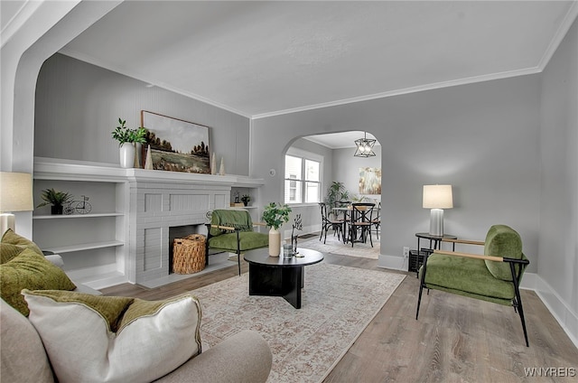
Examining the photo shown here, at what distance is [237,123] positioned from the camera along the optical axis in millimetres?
5863

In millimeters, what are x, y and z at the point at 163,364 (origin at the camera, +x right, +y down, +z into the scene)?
(-346, 475, 819)

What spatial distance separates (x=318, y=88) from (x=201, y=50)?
1860 millimetres

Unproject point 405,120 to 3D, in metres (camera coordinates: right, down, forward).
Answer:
(1.78, -1.09, 4.59)

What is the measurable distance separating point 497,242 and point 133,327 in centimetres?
266

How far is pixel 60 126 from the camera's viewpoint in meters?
3.44

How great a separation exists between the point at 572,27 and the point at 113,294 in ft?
17.5

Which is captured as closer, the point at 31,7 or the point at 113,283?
the point at 31,7

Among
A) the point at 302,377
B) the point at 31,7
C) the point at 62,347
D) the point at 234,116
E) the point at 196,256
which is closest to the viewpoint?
the point at 62,347

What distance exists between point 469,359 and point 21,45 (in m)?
4.34

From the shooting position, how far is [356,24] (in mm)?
2811

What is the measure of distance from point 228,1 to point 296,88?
2.19 metres

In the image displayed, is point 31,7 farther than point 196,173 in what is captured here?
No

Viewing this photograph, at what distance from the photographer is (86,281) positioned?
3.54 meters

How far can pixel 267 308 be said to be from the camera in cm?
296

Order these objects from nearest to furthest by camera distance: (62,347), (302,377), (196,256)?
(62,347), (302,377), (196,256)

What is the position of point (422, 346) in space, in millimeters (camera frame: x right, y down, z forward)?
(1022, 1188, 2289)

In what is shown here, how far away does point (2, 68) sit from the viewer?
2719mm

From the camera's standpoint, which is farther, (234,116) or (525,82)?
(234,116)

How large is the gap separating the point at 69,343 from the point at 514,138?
4.79 metres

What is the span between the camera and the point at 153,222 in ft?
12.9

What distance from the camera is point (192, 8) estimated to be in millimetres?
2570

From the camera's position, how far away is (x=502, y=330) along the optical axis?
258cm
